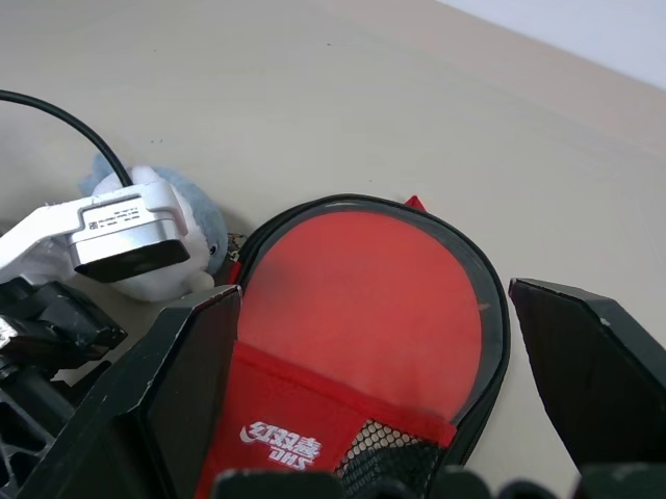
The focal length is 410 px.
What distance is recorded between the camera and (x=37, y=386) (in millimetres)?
137

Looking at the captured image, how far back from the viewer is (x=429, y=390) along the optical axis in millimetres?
226

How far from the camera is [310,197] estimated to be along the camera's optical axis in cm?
31.8

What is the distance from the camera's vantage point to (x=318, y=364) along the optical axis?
0.23 metres

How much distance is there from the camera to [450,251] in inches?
11.19

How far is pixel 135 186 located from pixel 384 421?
0.16 meters

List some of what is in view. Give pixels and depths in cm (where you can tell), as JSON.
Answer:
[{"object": "white-and-grey fluffy ball", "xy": [199, 224]}, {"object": "table tennis paddle", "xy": [364, 303], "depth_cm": 25.6}]

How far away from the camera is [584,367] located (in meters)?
0.07

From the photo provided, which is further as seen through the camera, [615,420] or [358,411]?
[358,411]

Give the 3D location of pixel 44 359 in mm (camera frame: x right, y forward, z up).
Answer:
(-102, 146, -39)

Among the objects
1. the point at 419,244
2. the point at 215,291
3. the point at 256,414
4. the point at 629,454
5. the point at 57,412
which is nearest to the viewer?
the point at 629,454

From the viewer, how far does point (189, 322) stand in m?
0.07

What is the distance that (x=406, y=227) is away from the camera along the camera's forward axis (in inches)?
11.44

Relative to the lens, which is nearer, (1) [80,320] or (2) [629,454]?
(2) [629,454]

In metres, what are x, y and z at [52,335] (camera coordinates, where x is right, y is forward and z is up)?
(-0.099, 0.146, -0.031)

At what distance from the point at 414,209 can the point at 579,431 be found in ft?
0.77

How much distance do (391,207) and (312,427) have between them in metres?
0.16

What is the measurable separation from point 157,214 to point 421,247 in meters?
0.18
